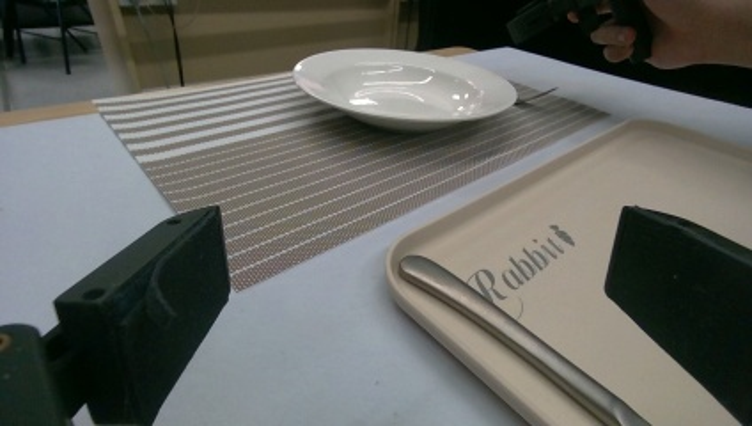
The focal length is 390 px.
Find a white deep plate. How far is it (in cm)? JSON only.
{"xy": [405, 91], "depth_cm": 42.6}
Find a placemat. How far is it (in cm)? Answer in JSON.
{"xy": [238, 146], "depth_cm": 30.5}
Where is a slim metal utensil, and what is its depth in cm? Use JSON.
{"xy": [421, 270], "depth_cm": 19.3}
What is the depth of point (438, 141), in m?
0.34
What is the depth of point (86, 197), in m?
0.23
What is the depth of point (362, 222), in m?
0.24
